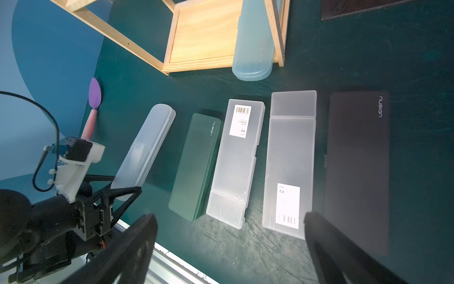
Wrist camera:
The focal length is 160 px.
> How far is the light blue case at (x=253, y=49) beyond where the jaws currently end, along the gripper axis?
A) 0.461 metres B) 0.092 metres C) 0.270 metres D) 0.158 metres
C)
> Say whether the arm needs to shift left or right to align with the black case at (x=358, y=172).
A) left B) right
B)
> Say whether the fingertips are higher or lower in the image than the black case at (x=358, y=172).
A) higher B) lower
B)
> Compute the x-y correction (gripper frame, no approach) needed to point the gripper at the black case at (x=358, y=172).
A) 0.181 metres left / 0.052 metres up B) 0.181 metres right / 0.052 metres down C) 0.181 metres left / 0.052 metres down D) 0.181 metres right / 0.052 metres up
B)
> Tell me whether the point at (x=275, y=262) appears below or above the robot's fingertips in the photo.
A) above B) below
B)
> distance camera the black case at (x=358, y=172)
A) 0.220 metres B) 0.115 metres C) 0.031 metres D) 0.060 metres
A)
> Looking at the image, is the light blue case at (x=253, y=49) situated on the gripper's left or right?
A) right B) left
A)
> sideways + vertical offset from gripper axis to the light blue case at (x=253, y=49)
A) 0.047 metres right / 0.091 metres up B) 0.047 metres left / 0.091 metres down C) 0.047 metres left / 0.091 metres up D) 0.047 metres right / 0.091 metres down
A)
